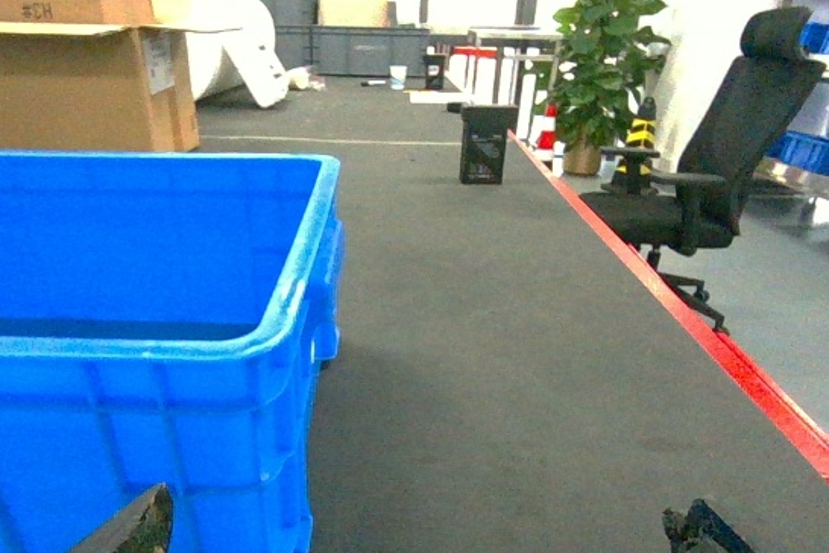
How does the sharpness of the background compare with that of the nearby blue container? The background looks softer and a little blurrier than the blue container.
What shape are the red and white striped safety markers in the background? They are cone-shaped, narrowing towards the top.
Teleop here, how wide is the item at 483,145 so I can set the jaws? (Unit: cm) approx. 7.9 cm
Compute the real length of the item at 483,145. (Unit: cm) approx. 13.3 cm
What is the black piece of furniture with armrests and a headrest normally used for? Sitting on
